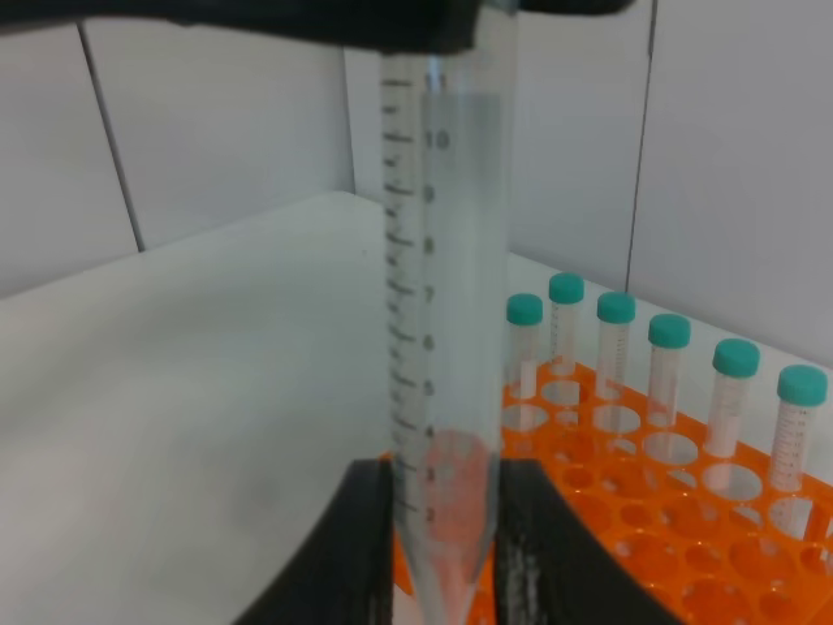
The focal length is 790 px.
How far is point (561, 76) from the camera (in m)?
0.724
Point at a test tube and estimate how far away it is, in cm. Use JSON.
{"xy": [669, 331], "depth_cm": 48.0}
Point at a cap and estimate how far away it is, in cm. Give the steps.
Position in the image: (802, 383)
Edge pixels: (799, 406), (806, 364)
Size in pixels = √((806 - 799)² + (406 - 364)²) = 43 px
Actual size ≈ 2.4 cm
Distance from the camera = focal length · actual size / size in pixels = 790 · 2.4 / 43 = 44.1 cm
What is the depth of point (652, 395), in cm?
51.3
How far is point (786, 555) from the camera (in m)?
0.089
